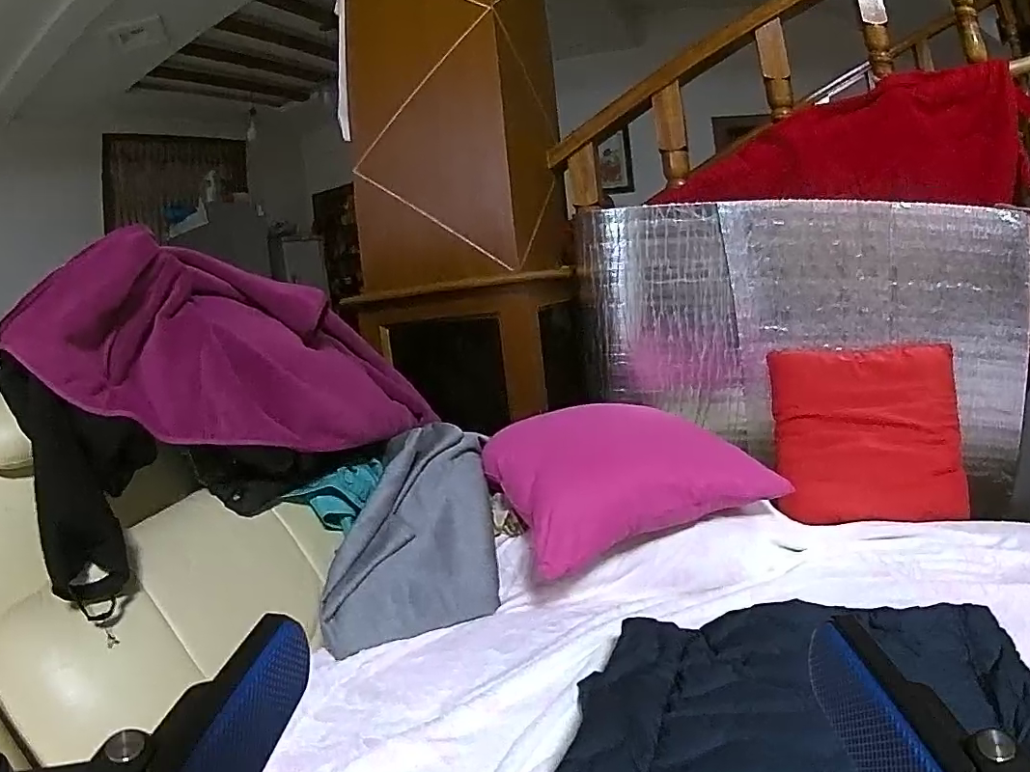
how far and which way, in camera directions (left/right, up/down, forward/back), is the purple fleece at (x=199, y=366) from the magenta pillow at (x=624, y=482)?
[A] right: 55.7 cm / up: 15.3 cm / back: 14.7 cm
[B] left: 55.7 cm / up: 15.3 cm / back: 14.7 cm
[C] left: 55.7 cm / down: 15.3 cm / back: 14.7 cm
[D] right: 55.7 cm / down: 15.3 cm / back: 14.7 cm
[B] left: 55.7 cm / up: 15.3 cm / back: 14.7 cm
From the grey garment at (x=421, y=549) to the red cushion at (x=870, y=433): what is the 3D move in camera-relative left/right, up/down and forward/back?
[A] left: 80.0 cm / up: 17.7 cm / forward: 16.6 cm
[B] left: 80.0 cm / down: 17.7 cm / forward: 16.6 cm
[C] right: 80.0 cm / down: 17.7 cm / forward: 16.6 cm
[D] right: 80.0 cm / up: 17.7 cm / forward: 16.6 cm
[D] right: 80.0 cm / up: 17.7 cm / forward: 16.6 cm
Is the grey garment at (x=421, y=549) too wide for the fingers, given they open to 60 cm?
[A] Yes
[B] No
[B] No
